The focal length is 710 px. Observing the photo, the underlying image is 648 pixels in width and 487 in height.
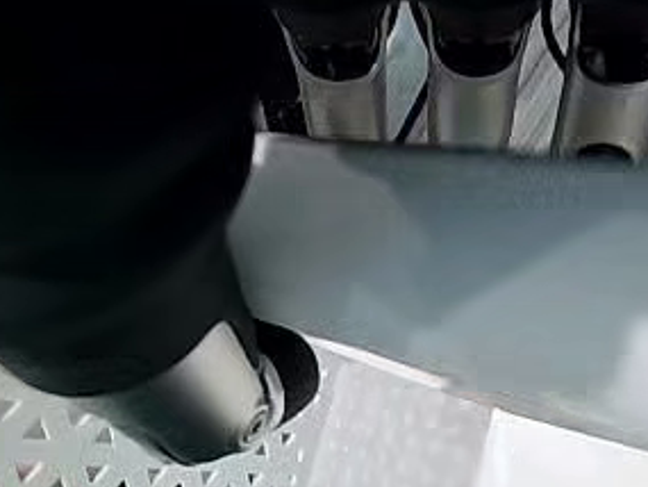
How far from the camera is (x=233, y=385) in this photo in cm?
8.9

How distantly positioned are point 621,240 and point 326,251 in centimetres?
3.8

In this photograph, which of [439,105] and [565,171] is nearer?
[565,171]

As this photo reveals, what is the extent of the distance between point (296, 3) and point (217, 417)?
0.160ft

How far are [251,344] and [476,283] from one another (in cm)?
3.2

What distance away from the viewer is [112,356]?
0.072 m

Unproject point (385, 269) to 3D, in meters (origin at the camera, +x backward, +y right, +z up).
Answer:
(-0.089, 0.008, -0.003)

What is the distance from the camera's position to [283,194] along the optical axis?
10.1 centimetres

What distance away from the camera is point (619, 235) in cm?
7.3

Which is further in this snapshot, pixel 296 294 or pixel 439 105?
pixel 439 105

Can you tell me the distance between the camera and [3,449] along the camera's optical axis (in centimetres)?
15.7

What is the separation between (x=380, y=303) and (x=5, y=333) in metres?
0.042

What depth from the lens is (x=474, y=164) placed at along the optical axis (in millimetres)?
83

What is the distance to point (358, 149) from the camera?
9.5cm

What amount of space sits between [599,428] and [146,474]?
0.148 m

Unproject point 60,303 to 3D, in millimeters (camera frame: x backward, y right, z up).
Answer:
(-65, -23, -5)

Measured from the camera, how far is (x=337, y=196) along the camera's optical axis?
94 mm

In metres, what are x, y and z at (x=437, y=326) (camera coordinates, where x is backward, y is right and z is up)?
(-0.085, 0.014, -0.010)

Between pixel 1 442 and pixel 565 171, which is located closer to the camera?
pixel 565 171

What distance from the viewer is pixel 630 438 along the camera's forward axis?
7.7 cm
